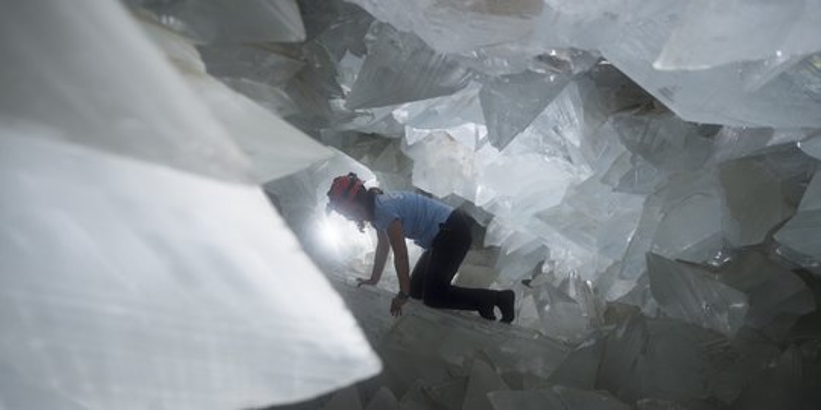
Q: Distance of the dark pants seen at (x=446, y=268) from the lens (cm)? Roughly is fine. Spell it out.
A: Four hundred eighty-eight centimetres
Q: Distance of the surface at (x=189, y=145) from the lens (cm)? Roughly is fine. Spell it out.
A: Two hundred ten centimetres
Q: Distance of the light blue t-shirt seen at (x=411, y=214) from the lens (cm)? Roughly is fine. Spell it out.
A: Four hundred ninety centimetres
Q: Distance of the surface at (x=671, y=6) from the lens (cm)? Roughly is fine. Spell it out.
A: Two hundred ninety-five centimetres
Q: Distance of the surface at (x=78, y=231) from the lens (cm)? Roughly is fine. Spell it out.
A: Two hundred ten centimetres
